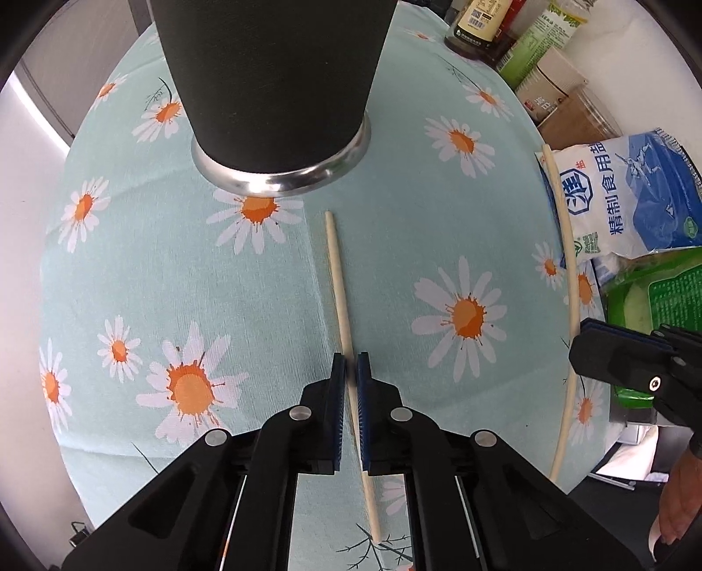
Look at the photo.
- the cloth at x=380, y=282 distance to camera: 142mm
- viewer distance to the round worktop at x=272, y=281: 133mm
- the spot at x=301, y=339 z distance from camera: 130mm
- true distance the cloth at x=380, y=282 to the round worktop at x=272, y=281: 56mm
- camera-to-spot at x=223, y=181 distance: 134mm
